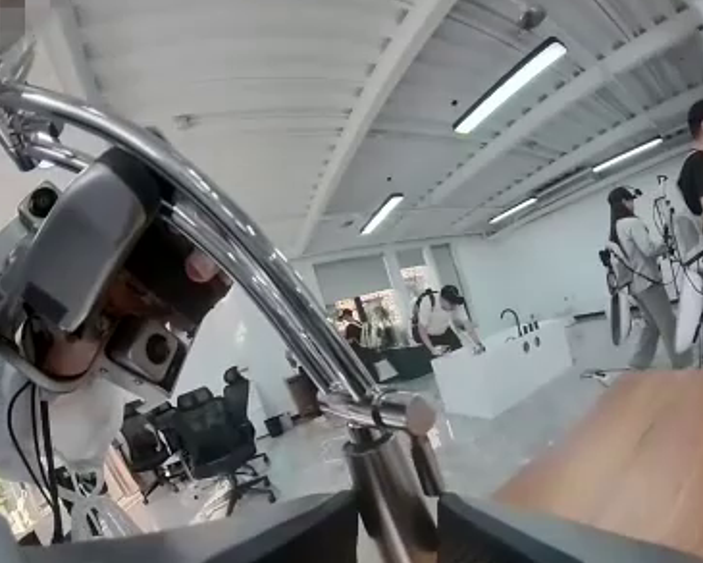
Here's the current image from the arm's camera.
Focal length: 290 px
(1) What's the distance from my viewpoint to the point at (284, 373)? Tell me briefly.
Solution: Roughly 4.9 m.
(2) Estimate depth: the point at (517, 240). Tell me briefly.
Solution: 5.3 m.
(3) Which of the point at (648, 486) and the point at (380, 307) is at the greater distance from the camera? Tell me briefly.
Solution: Looks like the point at (380, 307).
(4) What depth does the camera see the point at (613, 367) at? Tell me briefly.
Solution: It's roughly 2.2 m from the lens.
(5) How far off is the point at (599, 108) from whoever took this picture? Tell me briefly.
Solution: Estimated at 2.8 m.
